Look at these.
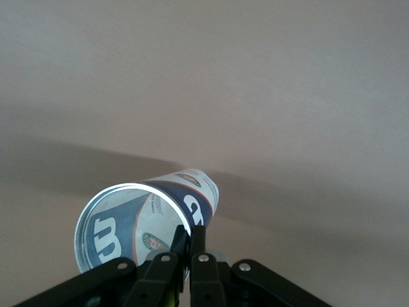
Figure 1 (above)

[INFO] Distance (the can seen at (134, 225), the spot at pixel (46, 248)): 296mm
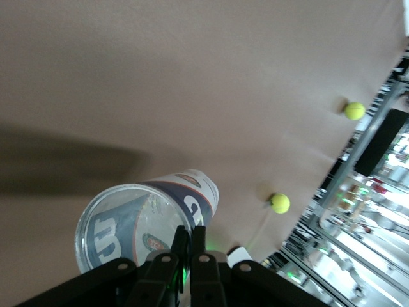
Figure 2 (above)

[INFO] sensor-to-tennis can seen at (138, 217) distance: 213mm
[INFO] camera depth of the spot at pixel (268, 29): 416mm
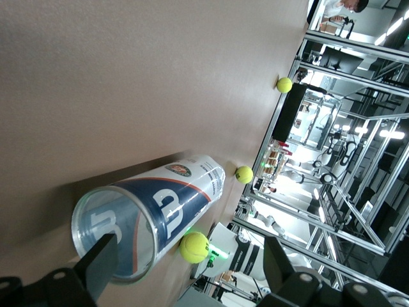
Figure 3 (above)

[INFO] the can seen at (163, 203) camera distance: 205mm
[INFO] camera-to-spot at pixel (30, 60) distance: 119mm
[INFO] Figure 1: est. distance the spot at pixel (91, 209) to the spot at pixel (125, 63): 255mm
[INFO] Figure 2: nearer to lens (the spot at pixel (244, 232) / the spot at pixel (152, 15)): The spot at pixel (152, 15)
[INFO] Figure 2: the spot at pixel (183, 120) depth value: 387mm
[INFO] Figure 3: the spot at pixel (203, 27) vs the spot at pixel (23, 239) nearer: The spot at pixel (23, 239)
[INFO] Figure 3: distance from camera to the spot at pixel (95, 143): 182mm
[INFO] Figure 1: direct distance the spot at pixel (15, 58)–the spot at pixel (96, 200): 303mm
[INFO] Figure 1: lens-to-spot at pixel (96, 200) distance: 173mm
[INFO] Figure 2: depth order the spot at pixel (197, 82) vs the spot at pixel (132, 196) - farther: The spot at pixel (197, 82)
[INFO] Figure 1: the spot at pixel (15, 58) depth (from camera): 341mm
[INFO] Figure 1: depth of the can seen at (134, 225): 216mm
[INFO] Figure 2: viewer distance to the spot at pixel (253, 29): 392mm
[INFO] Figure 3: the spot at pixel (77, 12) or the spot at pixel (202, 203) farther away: The spot at pixel (202, 203)
